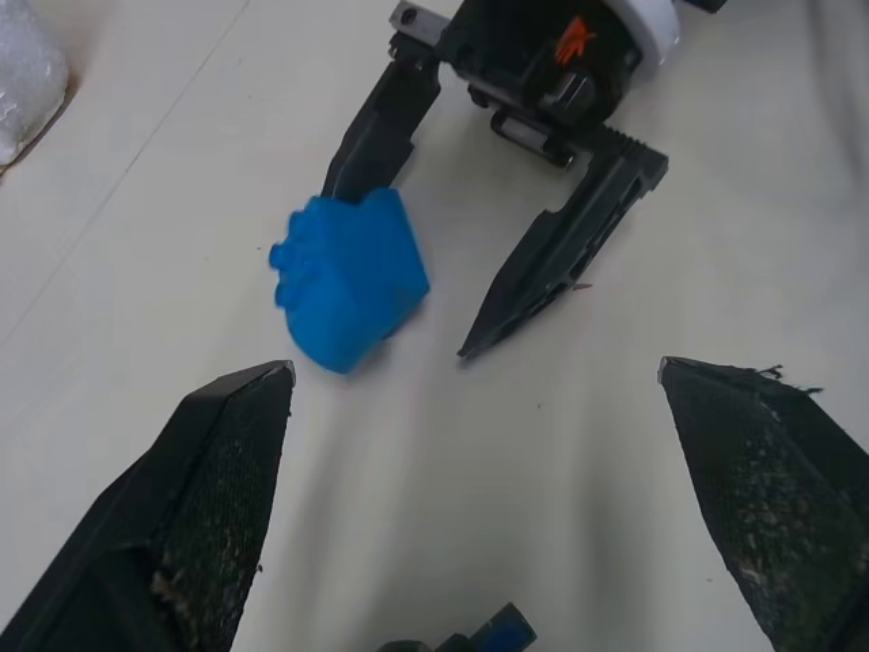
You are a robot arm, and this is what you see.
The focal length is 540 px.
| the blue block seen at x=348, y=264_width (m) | 0.050 |
